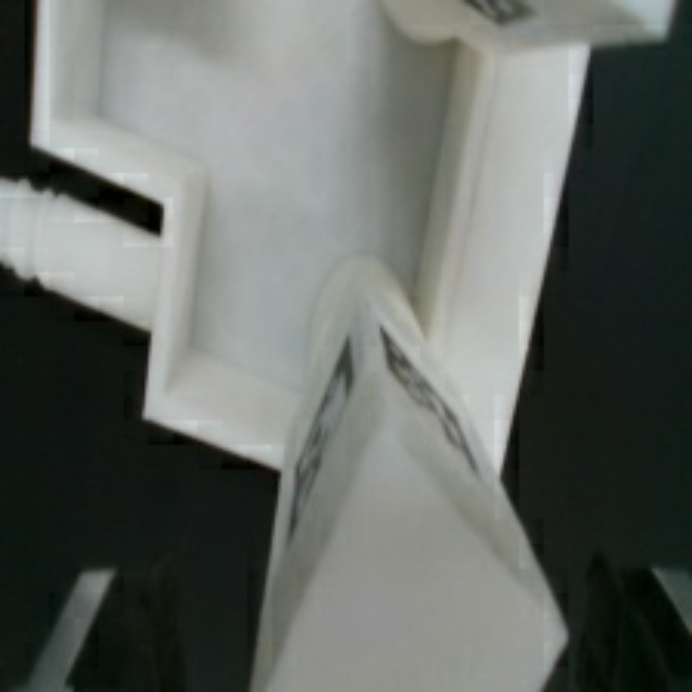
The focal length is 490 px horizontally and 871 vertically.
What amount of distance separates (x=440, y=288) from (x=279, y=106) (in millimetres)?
55

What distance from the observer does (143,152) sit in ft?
0.420

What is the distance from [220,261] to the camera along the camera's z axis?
0.477 feet

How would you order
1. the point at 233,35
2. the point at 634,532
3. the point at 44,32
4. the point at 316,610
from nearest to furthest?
the point at 316,610, the point at 44,32, the point at 233,35, the point at 634,532

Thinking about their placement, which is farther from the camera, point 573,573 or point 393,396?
point 573,573

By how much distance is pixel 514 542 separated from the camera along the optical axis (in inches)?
2.85

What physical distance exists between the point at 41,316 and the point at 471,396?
0.414ft

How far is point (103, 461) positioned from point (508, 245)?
12.7 centimetres

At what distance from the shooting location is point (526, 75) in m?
0.115

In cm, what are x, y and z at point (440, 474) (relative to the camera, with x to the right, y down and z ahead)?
(1.2, 1.0, 6.7)

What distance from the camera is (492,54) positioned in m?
0.113

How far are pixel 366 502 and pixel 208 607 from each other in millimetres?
120

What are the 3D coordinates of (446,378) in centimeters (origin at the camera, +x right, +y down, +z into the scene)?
(2.3, 0.5, 11.9)

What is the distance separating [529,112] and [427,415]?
0.192ft

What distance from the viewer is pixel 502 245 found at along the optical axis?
12.1 centimetres

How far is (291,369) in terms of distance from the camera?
0.498ft

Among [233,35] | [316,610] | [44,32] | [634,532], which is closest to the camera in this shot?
[316,610]

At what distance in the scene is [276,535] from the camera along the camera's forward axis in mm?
97

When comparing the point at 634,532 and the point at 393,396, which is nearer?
the point at 393,396

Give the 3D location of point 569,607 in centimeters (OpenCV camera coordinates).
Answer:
(7.7, 5.3, 17.2)

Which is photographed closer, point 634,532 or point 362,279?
point 362,279

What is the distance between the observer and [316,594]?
6.5 centimetres

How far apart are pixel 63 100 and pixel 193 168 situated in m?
0.031
